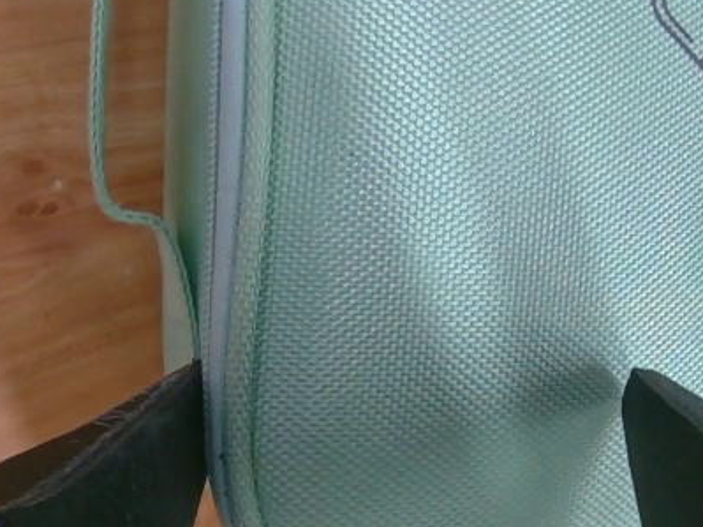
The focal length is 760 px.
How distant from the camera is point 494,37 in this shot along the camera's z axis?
13.9cm

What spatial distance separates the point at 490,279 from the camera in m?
0.139

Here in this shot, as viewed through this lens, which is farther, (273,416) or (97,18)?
(97,18)

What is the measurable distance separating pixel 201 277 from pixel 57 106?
0.104m

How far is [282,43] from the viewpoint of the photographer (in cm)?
12.7

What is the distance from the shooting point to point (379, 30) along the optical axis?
13.1 centimetres

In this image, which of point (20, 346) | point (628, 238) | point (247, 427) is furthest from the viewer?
point (20, 346)

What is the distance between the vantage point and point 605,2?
14.9 cm

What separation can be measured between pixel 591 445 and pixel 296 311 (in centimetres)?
6.7

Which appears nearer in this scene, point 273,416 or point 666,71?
point 273,416

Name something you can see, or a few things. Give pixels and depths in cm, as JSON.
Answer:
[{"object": "lid", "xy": [513, 182], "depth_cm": 14.1}]

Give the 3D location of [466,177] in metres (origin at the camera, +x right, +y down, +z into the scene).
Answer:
(0.021, -0.015, 0.137)

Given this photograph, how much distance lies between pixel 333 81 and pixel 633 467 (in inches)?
3.53

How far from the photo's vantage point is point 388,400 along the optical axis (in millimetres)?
134

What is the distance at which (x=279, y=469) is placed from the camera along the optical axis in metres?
0.130

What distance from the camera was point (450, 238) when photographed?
13.6cm

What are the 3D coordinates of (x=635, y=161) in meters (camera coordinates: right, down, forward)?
(0.058, -0.021, 0.152)
